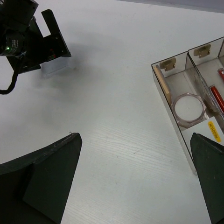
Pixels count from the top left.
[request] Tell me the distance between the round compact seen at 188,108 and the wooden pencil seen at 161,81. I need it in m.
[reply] 0.075 m
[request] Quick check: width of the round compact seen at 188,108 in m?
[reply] 0.061 m
